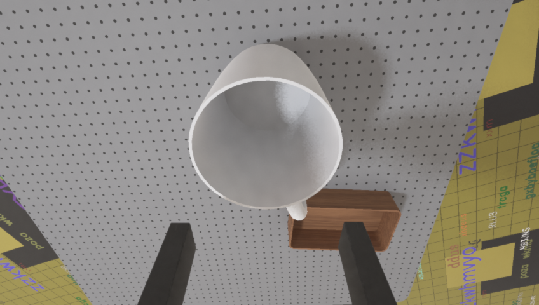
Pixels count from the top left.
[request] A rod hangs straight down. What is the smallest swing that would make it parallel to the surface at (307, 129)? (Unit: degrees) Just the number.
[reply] 3
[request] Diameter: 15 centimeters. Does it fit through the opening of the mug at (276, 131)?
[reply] No
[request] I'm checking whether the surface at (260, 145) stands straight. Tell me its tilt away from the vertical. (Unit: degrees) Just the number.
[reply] 3
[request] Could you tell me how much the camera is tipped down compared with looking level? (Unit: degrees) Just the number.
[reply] 58
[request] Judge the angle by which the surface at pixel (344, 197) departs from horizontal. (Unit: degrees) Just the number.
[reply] 90
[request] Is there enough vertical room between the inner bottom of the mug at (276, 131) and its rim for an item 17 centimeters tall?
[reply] No
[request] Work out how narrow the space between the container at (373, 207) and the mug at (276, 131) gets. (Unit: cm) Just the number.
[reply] 3
